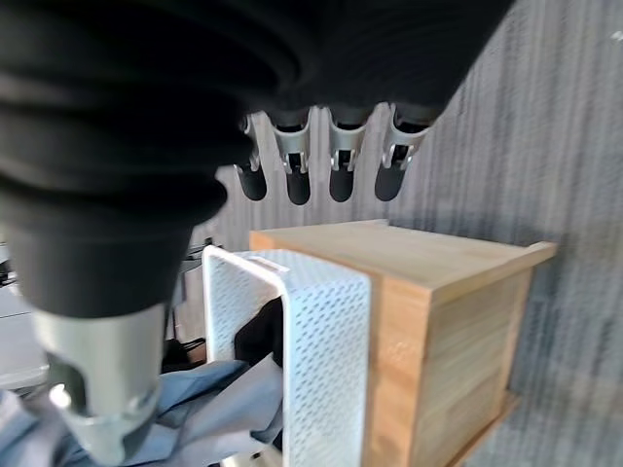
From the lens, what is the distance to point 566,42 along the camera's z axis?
0.497m

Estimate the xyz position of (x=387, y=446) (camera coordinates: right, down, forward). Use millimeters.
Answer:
(117, 254, 395)

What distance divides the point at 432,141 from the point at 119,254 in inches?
29.21

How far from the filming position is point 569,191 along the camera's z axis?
1.724ft

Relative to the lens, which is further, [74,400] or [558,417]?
[558,417]

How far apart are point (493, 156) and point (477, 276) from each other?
0.359m

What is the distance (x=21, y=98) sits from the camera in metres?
0.047

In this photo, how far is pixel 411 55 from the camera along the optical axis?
0.065m

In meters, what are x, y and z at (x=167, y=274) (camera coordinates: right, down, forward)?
(-0.031, 0.006, 0.074)

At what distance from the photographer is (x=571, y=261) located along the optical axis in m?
0.539

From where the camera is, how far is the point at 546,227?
558 millimetres

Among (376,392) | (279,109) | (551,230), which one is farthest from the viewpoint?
(551,230)

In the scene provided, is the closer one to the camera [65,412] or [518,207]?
[65,412]

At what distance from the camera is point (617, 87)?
1.510 ft

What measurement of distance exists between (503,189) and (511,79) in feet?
0.649

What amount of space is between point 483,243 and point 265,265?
395 mm

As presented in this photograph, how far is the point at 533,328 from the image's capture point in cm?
59.7

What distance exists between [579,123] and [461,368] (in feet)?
1.474

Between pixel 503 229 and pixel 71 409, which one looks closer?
pixel 71 409

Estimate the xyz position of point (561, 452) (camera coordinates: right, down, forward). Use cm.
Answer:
(51.5, 39.9, 59.0)

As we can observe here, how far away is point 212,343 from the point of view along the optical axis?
0.499 meters

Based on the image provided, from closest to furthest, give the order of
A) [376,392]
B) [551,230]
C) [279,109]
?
[279,109] → [376,392] → [551,230]

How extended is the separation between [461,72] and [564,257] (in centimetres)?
64.7
